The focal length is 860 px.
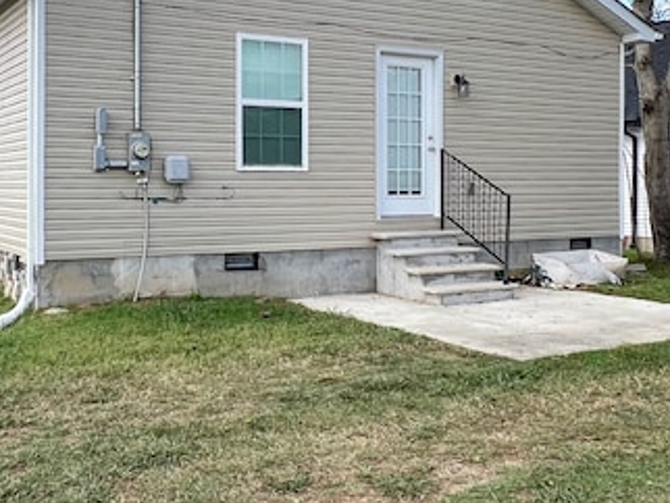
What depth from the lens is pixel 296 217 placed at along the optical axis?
8.87m

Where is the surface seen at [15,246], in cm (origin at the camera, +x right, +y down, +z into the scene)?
(-308, -5, 816)

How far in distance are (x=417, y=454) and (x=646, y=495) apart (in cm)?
100

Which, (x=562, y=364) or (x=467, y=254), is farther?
(x=467, y=254)

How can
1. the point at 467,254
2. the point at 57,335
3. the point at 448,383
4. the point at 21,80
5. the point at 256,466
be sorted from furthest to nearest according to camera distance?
the point at 467,254
the point at 21,80
the point at 57,335
the point at 448,383
the point at 256,466

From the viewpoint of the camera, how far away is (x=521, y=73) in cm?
1031

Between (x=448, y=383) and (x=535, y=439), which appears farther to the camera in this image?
(x=448, y=383)

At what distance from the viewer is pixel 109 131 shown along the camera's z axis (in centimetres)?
778

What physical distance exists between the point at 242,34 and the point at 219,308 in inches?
108

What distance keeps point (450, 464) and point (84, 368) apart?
276cm

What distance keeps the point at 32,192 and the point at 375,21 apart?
4.09m

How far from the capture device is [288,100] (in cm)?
873

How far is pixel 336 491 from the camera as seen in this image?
362 centimetres

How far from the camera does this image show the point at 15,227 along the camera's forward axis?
26.8 ft

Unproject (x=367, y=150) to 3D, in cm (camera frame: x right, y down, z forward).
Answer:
(34, -109, 923)

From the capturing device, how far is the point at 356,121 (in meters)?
9.15

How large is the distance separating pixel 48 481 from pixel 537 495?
200cm

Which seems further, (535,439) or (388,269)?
(388,269)

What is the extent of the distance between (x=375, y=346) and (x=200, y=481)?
292 centimetres

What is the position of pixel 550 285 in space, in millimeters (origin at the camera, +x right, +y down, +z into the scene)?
(2414, 363, 9945)

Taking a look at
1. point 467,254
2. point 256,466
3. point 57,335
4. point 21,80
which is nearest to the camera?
point 256,466

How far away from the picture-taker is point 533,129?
10487mm

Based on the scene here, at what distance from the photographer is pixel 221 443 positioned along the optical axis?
4.23 metres
